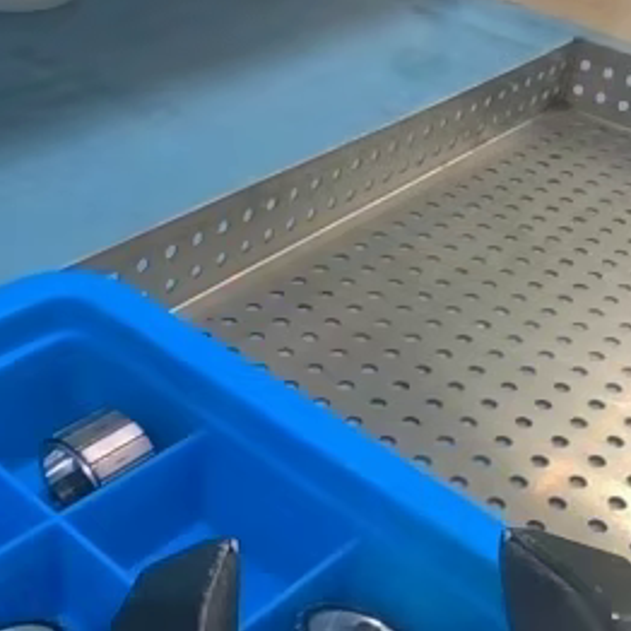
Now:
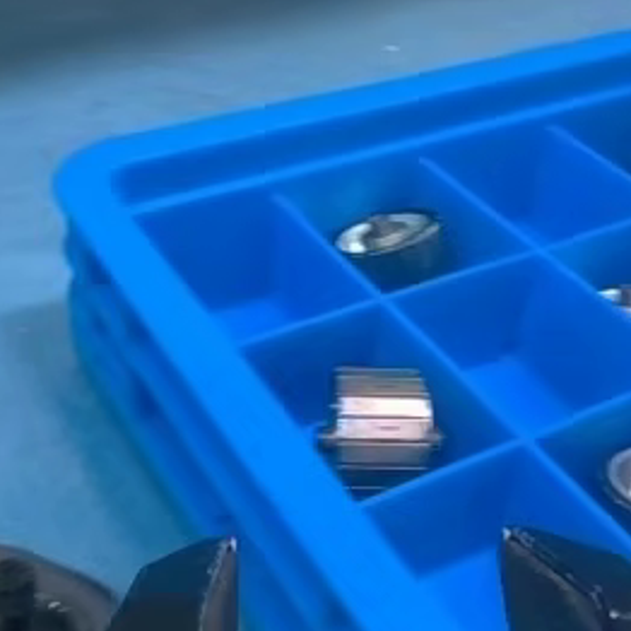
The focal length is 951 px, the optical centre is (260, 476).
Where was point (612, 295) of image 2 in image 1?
out of view
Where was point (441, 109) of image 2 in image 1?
out of view
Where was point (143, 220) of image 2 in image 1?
out of view
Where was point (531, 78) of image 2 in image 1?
out of view
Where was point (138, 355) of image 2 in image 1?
out of view
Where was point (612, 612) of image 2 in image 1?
on the gripper
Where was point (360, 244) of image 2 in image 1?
out of view
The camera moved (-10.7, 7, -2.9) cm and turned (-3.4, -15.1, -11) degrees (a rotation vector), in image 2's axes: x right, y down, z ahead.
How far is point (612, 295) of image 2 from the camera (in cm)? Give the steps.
Same point in image 1: out of view, so can't triangulate
Depth ≈ 25.9 cm
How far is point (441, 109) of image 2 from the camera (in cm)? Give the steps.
Same point in image 1: out of view, so can't triangulate
Depth ≈ 28.0 cm
